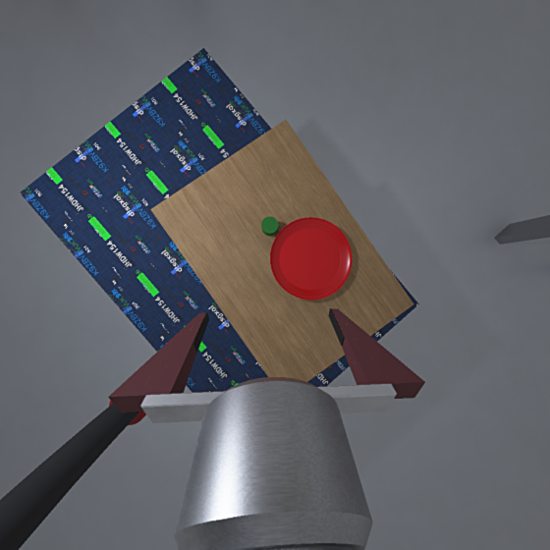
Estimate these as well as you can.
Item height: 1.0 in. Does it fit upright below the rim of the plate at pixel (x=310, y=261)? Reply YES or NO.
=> NO
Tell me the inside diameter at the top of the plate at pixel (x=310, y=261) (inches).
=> 7.9 in
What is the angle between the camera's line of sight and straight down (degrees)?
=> 2°
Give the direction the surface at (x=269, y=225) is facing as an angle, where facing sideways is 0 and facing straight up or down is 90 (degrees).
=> 89°
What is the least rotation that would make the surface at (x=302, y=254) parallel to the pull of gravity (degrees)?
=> 90°
